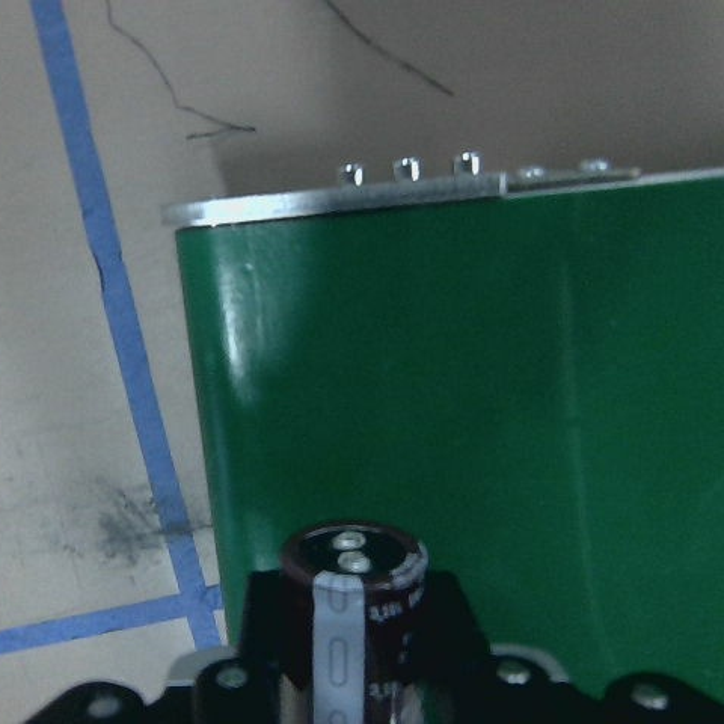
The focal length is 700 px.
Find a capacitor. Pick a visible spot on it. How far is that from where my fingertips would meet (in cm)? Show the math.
Where the fingertips would meet: at (349, 614), depth ≈ 16.0 cm
Capacitor: at (353, 573), depth ≈ 13.6 cm
Ahead = object depth - fingertip depth = 13.6 - 16.0 = -2.4 cm
Right of the fingertips ≈ -0.1 cm
Down from the fingertips ≈ -1.7 cm
Distance = √(ahead² + right² + down²) = √((-2.4)² + (-0.1)² + (-1.7)²) = 2.9 cm
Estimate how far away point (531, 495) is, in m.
0.180
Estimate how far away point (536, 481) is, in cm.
17.9
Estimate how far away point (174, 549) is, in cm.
26.2
